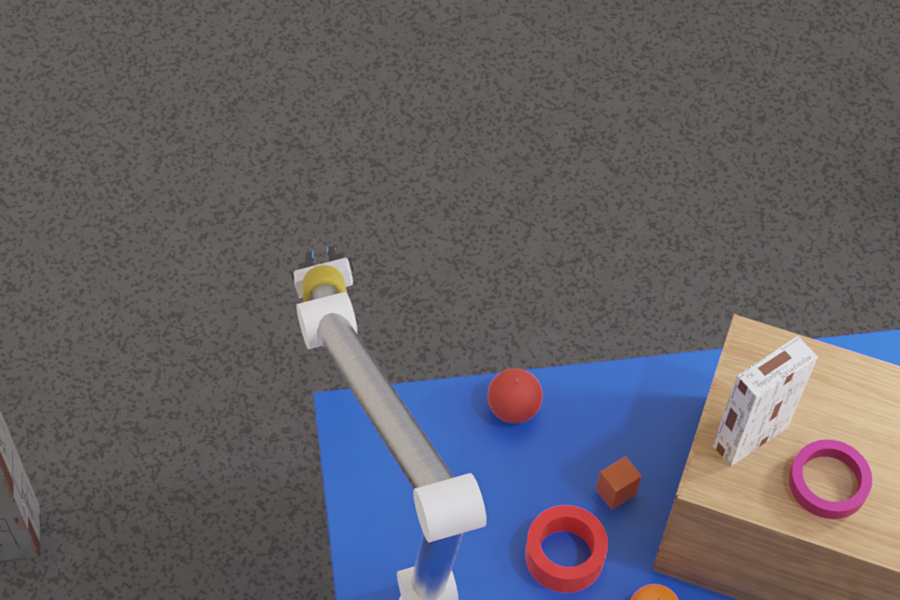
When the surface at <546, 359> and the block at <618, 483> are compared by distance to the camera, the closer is the block at <618, 483>.
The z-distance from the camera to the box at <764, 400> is 2.1 meters.
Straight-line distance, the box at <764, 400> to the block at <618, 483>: 0.4 meters.
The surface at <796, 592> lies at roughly 2.3 meters from the camera.
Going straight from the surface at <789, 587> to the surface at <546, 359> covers 1.3 meters.
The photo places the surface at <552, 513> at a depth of 2.3 meters.
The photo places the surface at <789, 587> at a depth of 2.3 meters.
